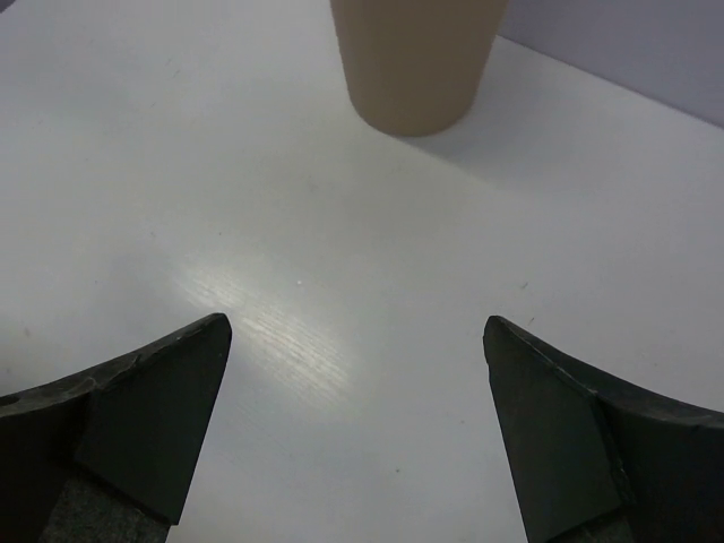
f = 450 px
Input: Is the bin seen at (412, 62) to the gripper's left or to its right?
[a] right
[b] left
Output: [a] right
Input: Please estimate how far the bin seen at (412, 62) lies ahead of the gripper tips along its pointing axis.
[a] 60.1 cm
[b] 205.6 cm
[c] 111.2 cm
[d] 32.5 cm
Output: [d] 32.5 cm
